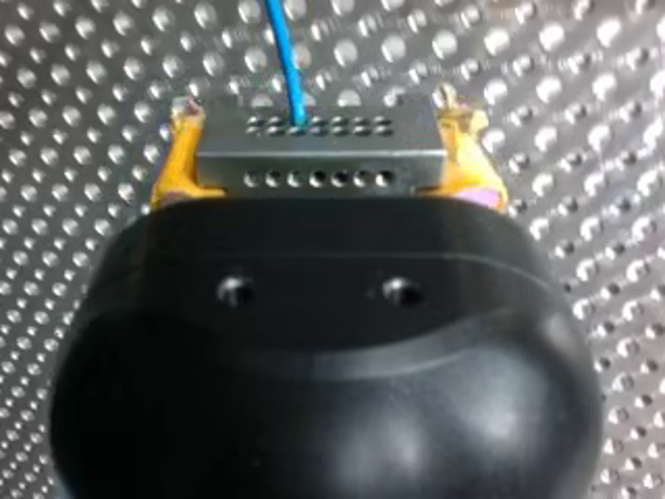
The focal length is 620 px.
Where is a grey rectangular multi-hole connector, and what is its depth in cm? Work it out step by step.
Position in the image: (362, 150)
Opposite edges: (200, 145), (441, 145)
Apparent size = 441 − 200 = 241 px
Real size ≈ 4.7 cm
Distance = focal length × real size / apparent size = 620 × 4.7 / 241 = 12.1 cm
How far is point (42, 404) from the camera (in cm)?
41.9
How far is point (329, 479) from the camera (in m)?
0.07
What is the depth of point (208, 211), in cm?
8.9
